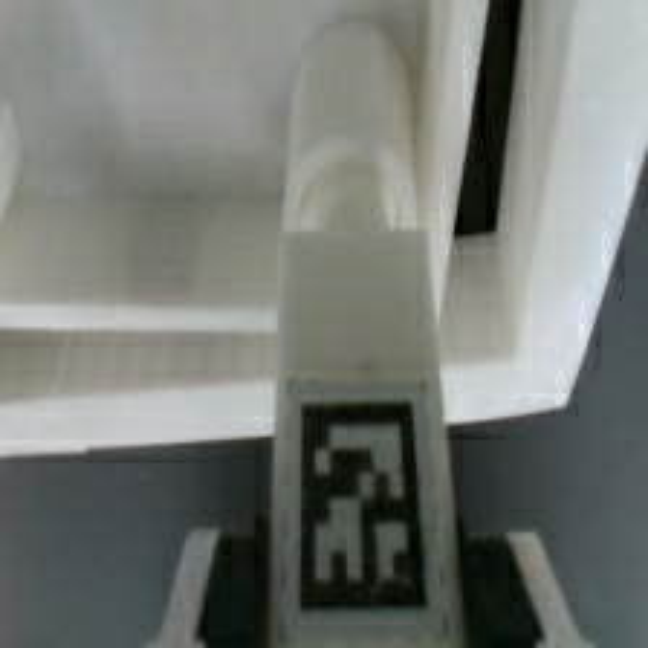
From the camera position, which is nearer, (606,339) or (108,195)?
(108,195)

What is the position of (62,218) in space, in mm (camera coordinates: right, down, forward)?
(-81, -17, 139)

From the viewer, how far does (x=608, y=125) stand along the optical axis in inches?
3.86

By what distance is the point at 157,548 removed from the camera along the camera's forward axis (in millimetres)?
289

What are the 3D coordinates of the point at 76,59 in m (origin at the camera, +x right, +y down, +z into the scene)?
(-0.068, -0.039, 0.124)

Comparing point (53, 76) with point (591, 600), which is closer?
point (53, 76)

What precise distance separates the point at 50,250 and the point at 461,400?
0.423 feet

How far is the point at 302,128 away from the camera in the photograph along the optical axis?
0.363 ft

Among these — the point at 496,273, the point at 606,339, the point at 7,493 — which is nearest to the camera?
the point at 496,273

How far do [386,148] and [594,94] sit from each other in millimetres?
43

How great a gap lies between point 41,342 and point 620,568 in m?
0.32

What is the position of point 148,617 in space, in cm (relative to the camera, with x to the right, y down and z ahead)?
(-13.8, 12.9, 35.1)

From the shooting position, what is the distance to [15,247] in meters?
0.14

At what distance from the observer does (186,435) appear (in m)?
0.17

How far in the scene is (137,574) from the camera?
1.015 ft

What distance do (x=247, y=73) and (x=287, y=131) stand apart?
1.5 cm

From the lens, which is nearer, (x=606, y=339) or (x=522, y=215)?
(x=522, y=215)

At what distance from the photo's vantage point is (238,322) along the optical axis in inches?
5.22

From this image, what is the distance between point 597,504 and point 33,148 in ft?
0.88

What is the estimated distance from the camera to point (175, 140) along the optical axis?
5.31 inches

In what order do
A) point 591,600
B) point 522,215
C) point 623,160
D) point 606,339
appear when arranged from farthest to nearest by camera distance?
point 591,600
point 606,339
point 522,215
point 623,160

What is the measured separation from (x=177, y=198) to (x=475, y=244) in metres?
0.10

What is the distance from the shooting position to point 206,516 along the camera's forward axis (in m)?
0.27
